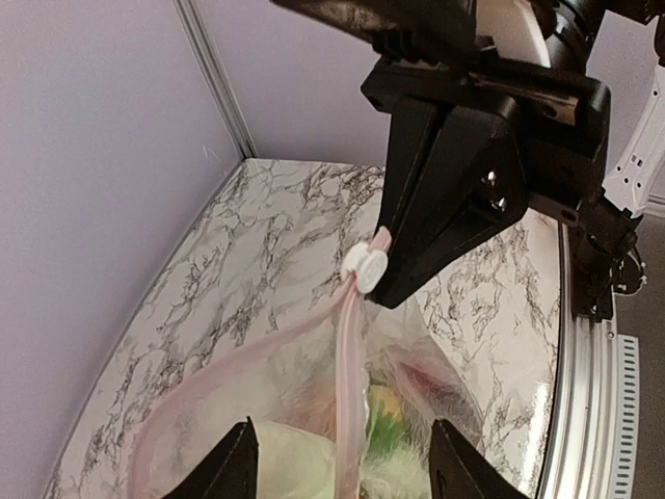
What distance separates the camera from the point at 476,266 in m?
0.52

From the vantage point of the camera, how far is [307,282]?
562 mm

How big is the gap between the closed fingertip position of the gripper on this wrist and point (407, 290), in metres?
0.06

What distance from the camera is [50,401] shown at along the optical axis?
1.429 feet

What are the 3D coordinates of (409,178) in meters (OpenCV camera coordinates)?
(0.025, -0.027, 0.119)

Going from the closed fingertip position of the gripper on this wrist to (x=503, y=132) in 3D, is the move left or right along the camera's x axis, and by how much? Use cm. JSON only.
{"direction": "right", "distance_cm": 5.1}

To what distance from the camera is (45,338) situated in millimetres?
432

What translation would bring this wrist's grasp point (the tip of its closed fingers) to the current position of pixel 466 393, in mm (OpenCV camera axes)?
(160, 121, 310)

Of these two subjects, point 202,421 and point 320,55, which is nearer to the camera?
point 202,421

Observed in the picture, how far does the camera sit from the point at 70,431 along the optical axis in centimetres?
46.0

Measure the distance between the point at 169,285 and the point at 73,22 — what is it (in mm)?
511

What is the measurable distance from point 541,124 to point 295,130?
2.348 ft

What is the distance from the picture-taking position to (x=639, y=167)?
0.966ft

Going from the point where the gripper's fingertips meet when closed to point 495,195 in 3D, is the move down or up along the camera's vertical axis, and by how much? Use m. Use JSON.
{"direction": "up", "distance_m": 0.076}

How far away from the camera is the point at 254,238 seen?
648 millimetres

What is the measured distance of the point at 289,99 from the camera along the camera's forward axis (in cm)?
69.1

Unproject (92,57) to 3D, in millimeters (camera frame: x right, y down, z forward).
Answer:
(-411, -332, 422)

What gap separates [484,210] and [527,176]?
0.02 meters

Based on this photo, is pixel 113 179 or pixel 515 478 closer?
pixel 515 478

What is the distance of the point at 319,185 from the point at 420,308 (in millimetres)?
343

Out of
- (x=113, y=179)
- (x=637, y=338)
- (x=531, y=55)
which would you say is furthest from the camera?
(x=113, y=179)

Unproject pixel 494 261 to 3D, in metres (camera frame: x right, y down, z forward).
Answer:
(0.244, 0.008, 0.515)

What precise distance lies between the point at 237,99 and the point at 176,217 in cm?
30.5

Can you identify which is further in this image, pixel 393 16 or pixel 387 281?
pixel 387 281

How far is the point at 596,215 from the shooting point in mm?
371

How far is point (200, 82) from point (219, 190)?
0.832ft

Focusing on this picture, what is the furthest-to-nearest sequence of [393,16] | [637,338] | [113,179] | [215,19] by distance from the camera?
[215,19], [113,179], [637,338], [393,16]
